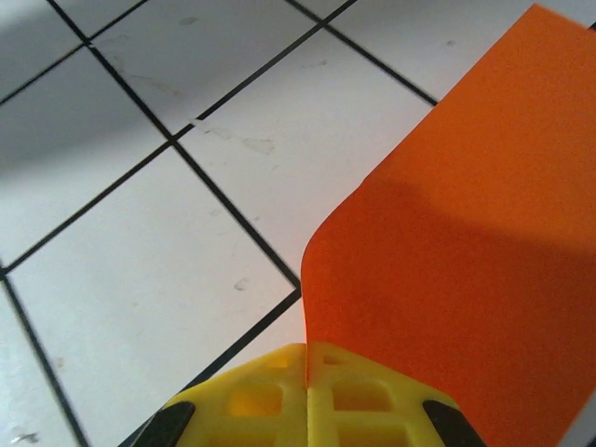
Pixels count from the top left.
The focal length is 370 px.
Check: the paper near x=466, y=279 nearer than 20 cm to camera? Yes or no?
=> yes
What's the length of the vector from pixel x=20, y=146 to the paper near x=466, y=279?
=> 22.9 cm
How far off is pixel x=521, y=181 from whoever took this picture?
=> 13.9 cm
